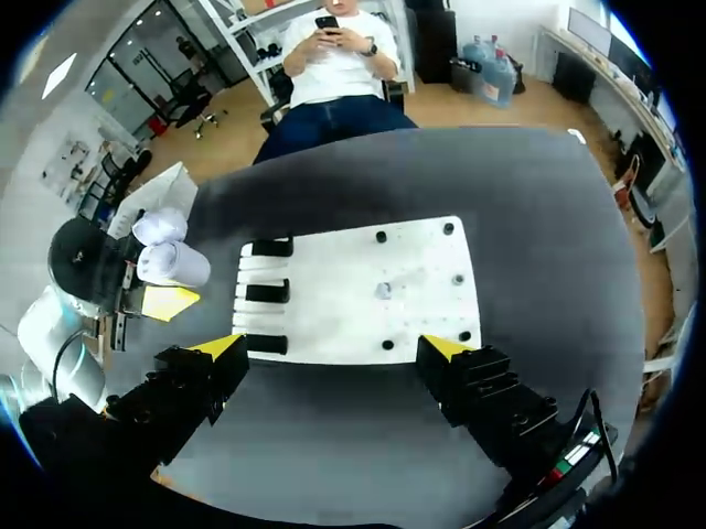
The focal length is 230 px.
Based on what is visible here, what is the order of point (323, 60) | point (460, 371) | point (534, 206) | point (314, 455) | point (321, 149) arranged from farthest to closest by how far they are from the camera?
point (323, 60) → point (321, 149) → point (534, 206) → point (314, 455) → point (460, 371)

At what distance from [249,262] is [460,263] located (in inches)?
10.64

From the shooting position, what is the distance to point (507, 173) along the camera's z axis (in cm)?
25.9

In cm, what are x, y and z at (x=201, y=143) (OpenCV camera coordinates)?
(-160.6, -131.3, 213.0)

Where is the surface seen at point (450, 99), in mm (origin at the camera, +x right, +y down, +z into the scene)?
(846, -1205, 1342)

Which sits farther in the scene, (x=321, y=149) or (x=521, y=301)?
(x=321, y=149)

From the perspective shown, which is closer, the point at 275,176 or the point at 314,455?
the point at 314,455

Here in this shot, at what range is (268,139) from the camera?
0.78 meters

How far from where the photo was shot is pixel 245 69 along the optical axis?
2479 mm

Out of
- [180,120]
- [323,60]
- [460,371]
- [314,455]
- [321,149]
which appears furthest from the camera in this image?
[180,120]

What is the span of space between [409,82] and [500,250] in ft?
6.06

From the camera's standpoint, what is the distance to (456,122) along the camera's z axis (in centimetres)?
124.2

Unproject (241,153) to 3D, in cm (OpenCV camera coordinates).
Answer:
(-85.4, -89.2, 175.2)

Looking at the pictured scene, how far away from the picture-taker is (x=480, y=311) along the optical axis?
21.5 cm

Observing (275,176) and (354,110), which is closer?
(275,176)

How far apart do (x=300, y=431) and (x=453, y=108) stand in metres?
1.89

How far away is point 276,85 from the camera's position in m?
1.44

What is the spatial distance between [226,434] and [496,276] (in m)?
0.41

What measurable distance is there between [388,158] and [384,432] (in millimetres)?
359

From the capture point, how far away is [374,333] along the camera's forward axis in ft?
0.77

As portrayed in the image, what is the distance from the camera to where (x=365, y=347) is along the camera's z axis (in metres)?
0.23

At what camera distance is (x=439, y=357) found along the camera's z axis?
3.29 inches

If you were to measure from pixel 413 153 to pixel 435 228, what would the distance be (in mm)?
134
